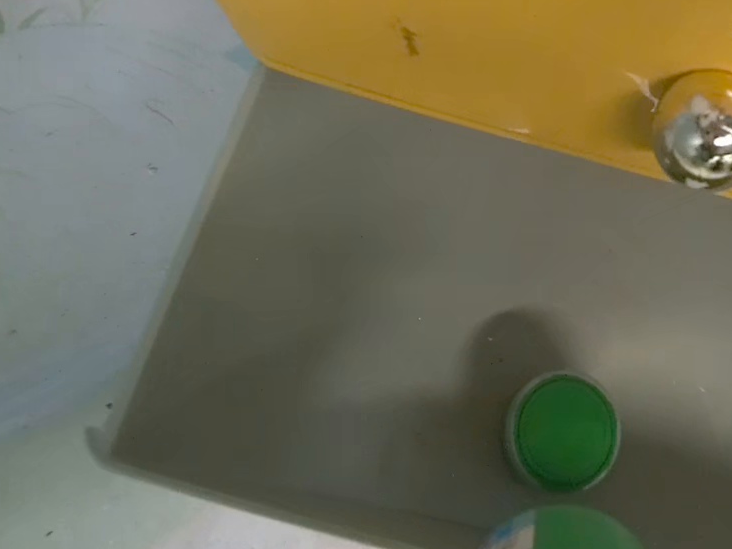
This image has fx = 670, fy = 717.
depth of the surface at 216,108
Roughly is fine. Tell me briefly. Around 0.29 meters.
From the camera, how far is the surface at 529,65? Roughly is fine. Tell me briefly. Looks like 0.13 meters.
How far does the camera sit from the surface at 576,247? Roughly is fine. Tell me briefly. Approximately 0.16 meters.
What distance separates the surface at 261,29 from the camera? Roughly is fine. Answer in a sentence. That's 0.16 meters.
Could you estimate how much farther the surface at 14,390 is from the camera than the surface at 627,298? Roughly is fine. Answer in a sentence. My estimate is 0.12 meters.
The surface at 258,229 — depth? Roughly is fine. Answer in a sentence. The camera is 0.17 meters from the surface at 258,229.
